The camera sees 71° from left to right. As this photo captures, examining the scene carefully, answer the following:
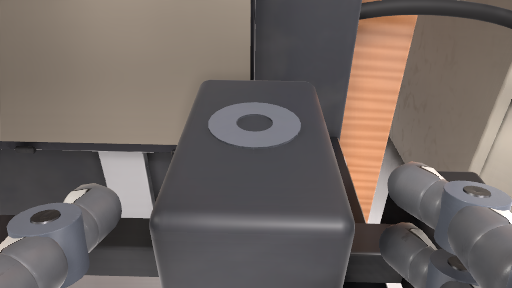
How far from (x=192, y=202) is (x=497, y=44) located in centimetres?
41.1

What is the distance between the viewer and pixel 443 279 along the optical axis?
101mm

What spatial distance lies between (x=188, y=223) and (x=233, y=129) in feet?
0.17

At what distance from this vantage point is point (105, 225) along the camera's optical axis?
115 millimetres

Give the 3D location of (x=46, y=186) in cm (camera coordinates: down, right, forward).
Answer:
(4.0, -19.9, 34.3)

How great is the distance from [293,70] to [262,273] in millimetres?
189

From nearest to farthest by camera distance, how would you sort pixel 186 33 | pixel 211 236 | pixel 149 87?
pixel 211 236
pixel 186 33
pixel 149 87

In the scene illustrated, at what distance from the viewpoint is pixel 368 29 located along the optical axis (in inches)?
12.61

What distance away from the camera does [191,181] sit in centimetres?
12.2

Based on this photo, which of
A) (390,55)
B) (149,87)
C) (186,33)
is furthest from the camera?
(390,55)

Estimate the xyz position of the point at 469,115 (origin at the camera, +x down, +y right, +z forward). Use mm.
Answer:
(-34, 258, 437)

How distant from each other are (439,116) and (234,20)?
1.304 ft

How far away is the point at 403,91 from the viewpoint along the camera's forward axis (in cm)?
64.1

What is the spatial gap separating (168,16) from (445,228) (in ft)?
0.63

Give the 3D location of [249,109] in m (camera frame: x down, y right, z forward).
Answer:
(-0.016, -0.003, 0.167)

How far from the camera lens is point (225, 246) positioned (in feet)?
0.36

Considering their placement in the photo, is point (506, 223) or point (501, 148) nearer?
point (506, 223)

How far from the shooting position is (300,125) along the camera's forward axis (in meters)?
0.15

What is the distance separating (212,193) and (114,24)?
0.16 meters

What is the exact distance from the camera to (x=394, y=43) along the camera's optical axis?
32.6 cm

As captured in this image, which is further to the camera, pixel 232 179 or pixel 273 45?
pixel 273 45

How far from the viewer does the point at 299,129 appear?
0.15 metres

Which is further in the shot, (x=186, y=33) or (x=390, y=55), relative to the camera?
(x=390, y=55)
